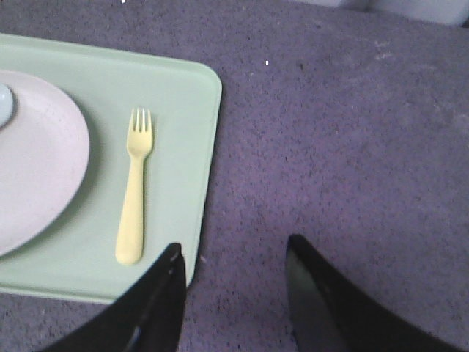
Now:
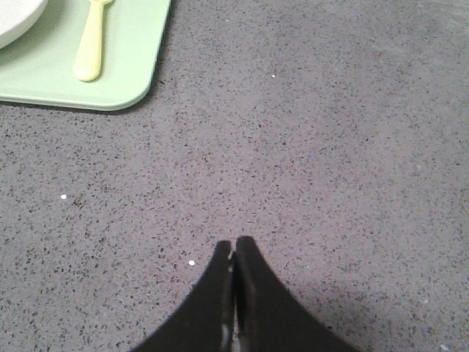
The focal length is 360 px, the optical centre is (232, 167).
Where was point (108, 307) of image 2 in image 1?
out of view
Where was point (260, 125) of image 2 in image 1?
hidden
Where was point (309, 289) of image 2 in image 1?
out of view
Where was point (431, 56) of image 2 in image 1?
out of view
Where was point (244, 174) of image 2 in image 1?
out of view
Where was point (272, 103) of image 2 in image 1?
hidden
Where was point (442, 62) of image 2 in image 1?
out of view
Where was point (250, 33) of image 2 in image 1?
[292, 190]
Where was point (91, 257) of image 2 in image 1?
out of view
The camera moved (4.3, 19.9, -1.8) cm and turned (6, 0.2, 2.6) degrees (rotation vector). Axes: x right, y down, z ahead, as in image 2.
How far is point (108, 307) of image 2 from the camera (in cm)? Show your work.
Same point in image 1: out of view, so can't triangulate
Depth by eye ≈ 22.8 cm
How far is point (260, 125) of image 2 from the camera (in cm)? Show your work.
Same point in image 1: hidden, so can't triangulate
Depth by eye ≈ 31.4 cm
